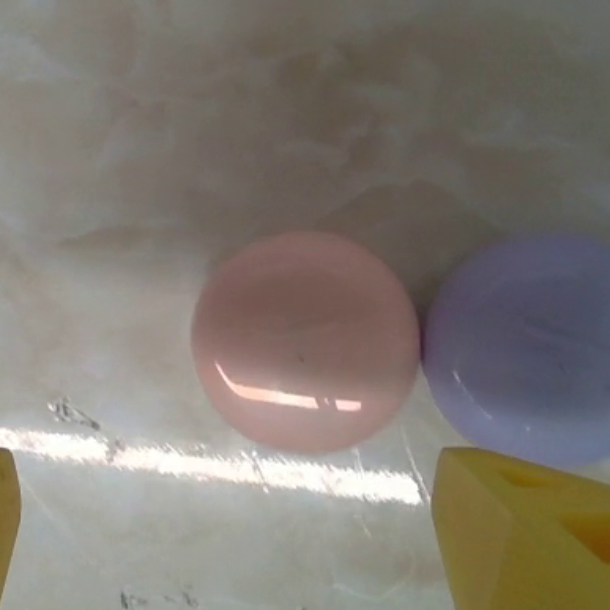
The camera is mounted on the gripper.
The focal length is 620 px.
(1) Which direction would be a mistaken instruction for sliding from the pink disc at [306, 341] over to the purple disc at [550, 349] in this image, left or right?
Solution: left
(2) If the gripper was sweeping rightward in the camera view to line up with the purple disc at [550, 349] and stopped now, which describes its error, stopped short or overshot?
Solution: stopped short
